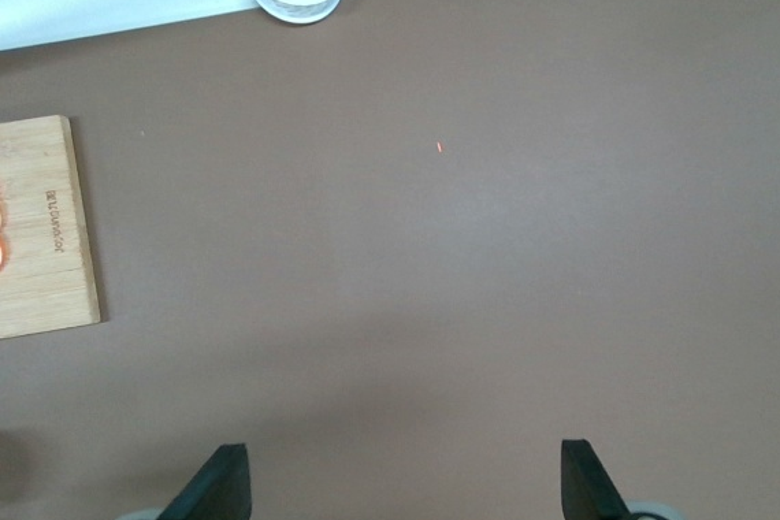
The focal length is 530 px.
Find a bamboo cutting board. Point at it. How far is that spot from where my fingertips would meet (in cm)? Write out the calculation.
Where the fingertips would meet: at (406, 450), depth ~ 16.4 cm
Bamboo cutting board: at (47, 275), depth ~ 57.9 cm
Forward = object depth - fingertip depth = 57.9 - 16.4 = 41.5 cm
Right of the fingertips ~ -42.4 cm
Down from the fingertips ~ -4.0 cm
Total distance = sqrt(forward**2 + right**2 + down**2) = sqrt(41.5**2 + (-42.4)**2 + (-4.0)**2) = 59.5 cm
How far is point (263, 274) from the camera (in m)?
0.60
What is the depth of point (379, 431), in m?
0.60
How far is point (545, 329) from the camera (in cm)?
60.1
